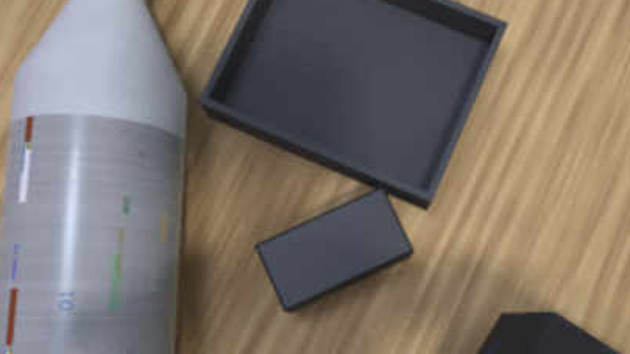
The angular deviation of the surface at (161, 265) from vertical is 19°.
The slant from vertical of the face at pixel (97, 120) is 71°.
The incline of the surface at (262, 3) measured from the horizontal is 86°.
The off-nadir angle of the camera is 13°.
